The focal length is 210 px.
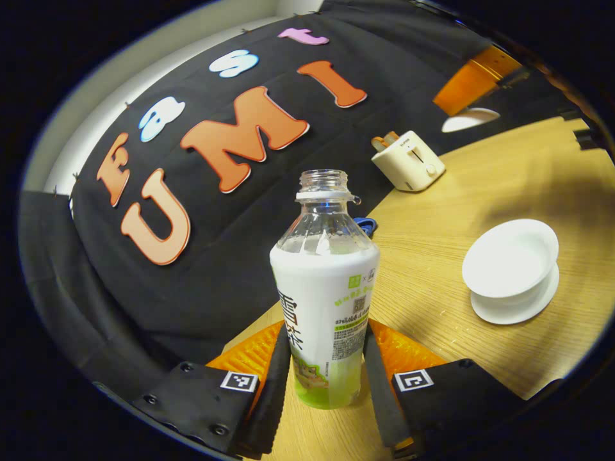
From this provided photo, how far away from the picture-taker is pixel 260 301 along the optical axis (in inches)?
25.09

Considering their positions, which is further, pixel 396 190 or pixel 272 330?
pixel 396 190

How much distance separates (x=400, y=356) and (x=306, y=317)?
0.182ft

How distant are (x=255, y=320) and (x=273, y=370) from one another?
0.654 meters

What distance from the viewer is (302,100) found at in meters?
0.582

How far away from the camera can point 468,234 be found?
208 millimetres

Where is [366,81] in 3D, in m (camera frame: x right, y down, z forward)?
(0.200, -0.630, 0.543)

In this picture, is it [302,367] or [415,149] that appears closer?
[302,367]

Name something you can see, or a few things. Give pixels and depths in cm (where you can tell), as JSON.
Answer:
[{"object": "white teacup", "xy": [512, 256]}, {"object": "toaster", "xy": [408, 160], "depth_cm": 45.7}, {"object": "water bottle", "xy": [327, 288]}]

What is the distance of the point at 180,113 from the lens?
0.544 metres

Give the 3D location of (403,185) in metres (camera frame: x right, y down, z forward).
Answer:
(0.277, -0.152, 0.539)

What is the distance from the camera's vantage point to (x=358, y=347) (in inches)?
3.99

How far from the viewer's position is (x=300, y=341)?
98 mm

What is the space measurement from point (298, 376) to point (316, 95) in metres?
0.807

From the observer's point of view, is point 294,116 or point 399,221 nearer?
point 399,221

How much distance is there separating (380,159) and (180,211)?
25.18 inches

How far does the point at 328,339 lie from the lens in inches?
3.58

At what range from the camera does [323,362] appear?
0.313 ft
